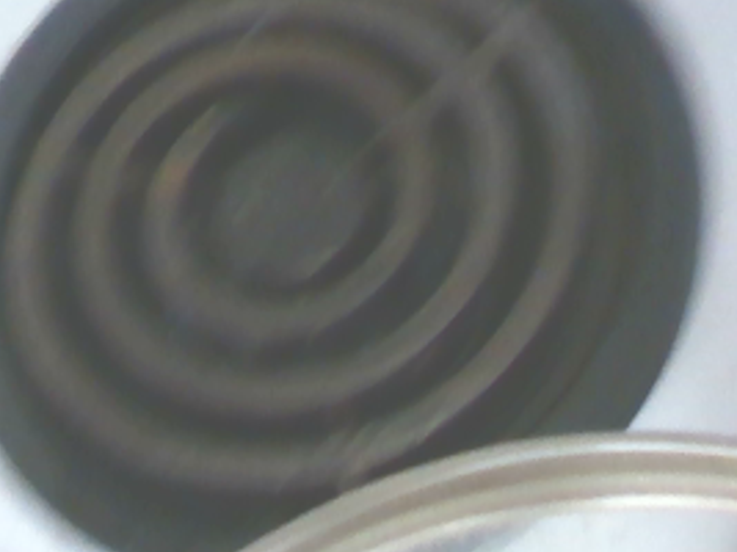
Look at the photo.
[request] Along the viewing direction, how far away is point (x=431, y=238), in centimetres? Return JSON.
[reply] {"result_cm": 39.3}
[request] Find the distance between point (x=136, y=313) and the camera. Use centimetres. Return JSON.
[reply] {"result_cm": 39.7}
[request] How far from the camera would you say point (x=456, y=45) is, in centimetres? Return JSON.
[reply] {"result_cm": 40.8}
[request] In the actual world, point (x=630, y=302) is how far from point (x=211, y=528), in centimetres? Return JSON.
[reply] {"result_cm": 10.8}
[request] what is distance of point (x=31, y=111) to the camera
Use centimetres. Return JSON.
[reply] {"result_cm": 42.1}
